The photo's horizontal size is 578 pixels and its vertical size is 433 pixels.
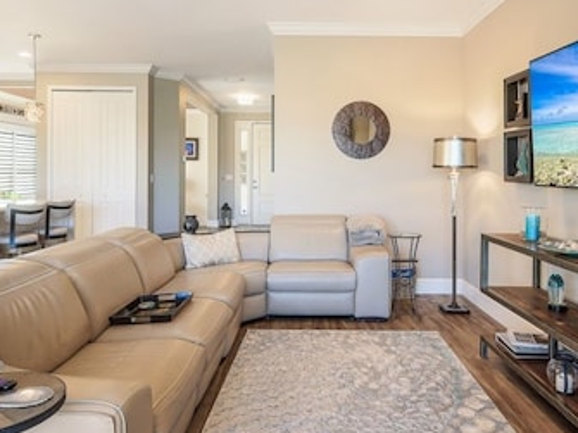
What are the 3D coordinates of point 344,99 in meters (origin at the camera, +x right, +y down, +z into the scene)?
(0.60, -1.27, 4.77)

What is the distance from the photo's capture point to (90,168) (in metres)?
6.66

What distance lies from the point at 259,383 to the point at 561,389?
65.0 inches

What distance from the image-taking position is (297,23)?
180 inches

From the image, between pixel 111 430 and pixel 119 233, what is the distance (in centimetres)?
217

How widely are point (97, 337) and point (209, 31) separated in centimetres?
361

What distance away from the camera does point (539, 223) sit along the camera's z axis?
289cm

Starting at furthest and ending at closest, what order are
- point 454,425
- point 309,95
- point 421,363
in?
point 309,95 → point 421,363 → point 454,425

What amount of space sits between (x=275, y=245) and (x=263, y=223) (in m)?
6.19

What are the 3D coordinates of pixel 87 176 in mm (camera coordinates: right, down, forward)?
(-2924, -608, 6678)

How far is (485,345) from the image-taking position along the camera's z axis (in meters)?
3.25

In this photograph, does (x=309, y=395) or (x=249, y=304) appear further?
(x=249, y=304)

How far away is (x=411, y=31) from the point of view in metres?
4.64

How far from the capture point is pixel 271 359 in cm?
323

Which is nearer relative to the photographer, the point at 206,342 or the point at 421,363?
the point at 206,342

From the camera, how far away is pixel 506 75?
3657 millimetres

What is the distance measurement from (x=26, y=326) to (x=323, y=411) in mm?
1508

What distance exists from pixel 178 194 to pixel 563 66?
5.85 m

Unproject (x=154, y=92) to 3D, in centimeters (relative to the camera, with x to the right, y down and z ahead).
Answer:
(-205, -192, 686)

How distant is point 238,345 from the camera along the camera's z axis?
3.50 metres

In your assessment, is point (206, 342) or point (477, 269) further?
point (477, 269)

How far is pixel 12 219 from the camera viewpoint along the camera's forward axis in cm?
437

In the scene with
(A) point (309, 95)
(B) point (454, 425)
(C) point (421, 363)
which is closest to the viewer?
(B) point (454, 425)
